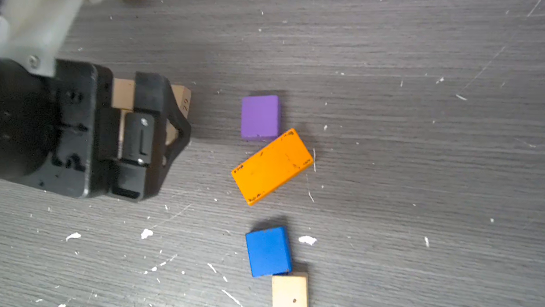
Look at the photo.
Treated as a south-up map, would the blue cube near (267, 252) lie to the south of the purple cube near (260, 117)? No.
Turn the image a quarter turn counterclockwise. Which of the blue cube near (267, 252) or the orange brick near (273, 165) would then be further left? The orange brick.
